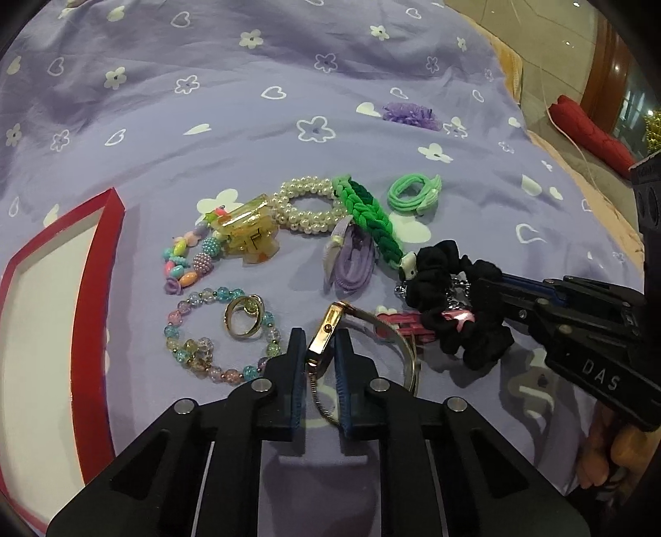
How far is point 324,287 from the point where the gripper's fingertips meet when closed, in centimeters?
3.3

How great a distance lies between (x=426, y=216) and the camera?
19.5 cm

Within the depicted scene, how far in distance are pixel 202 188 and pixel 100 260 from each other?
0.351 ft

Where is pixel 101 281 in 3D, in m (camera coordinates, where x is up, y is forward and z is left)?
(-0.007, 0.132, 0.154)

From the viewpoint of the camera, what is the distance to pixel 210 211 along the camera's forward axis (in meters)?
0.185

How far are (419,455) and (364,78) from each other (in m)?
0.523

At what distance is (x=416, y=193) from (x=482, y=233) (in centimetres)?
6.9

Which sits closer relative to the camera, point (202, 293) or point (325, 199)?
point (202, 293)

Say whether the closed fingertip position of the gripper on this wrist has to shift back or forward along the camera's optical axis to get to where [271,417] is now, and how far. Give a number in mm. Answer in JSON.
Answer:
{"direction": "back", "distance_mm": 61}

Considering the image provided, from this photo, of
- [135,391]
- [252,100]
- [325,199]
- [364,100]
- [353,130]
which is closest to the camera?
[135,391]

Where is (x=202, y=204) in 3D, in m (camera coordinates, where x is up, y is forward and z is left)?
(0.055, 0.189, 0.095)

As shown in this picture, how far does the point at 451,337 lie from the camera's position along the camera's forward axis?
4.66 inches

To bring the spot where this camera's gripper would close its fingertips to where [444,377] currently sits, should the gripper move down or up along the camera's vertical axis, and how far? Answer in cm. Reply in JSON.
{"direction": "down", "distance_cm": 2.2}

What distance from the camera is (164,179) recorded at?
0.675ft

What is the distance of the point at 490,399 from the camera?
104mm

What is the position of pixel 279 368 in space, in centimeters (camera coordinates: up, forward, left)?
(-3.7, 9.4, 1.5)

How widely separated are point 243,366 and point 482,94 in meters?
0.720

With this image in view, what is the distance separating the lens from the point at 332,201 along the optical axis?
19.5 centimetres

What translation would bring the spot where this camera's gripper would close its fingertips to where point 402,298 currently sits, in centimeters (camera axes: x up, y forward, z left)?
(1.8, 2.0, -5.1)

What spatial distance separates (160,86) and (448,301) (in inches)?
18.76

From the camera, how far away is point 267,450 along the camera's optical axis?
0.094 metres

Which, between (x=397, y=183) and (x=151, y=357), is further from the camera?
(x=397, y=183)

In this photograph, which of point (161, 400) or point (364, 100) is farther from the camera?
point (364, 100)

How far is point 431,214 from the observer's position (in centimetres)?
19.7

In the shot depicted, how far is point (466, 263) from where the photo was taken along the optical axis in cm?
14.2

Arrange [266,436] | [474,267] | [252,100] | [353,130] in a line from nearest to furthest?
[266,436] → [474,267] → [353,130] → [252,100]

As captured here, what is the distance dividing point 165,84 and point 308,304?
0.423m
